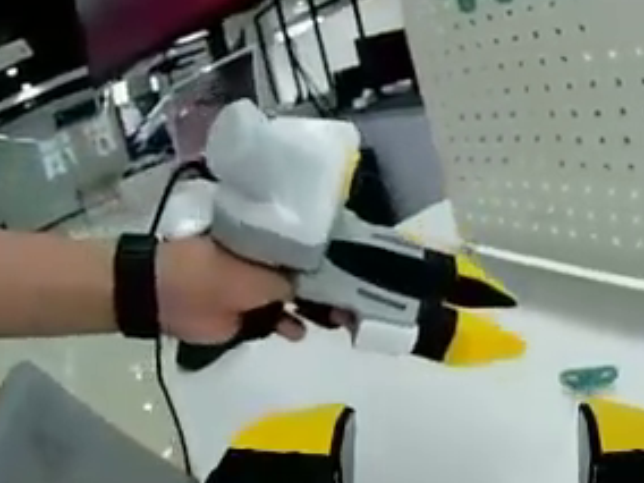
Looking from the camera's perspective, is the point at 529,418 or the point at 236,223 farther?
the point at 529,418

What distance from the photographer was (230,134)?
0.725 ft

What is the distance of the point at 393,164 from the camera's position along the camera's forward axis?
103.34 inches

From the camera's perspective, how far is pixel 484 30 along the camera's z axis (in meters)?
0.425

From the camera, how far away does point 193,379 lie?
54.3 cm

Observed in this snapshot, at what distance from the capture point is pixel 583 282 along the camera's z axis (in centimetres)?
44.1

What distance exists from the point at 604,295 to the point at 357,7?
516.1cm

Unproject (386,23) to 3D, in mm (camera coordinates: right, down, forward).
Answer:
(597, -2286, 4670)

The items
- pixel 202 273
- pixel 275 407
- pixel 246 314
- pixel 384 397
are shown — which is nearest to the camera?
pixel 202 273

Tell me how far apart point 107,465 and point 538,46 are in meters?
0.531

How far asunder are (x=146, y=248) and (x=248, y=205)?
68 millimetres

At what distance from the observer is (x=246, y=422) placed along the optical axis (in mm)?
437

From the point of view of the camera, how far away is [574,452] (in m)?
0.267

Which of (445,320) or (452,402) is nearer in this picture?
(445,320)

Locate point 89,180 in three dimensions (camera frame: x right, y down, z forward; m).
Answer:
(-2.934, -0.635, 5.425)

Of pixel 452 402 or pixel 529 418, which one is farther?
pixel 452 402

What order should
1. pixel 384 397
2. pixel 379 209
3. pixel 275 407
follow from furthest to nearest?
pixel 379 209 > pixel 275 407 > pixel 384 397

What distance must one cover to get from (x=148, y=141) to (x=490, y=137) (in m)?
4.836

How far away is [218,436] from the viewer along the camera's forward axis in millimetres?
430

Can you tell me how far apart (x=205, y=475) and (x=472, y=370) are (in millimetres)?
257

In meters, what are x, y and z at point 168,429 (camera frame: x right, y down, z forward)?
(-0.175, 0.200, 0.472)

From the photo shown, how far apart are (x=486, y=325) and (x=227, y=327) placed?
0.148m

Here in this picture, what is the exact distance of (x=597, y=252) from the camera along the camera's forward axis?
42.1 centimetres
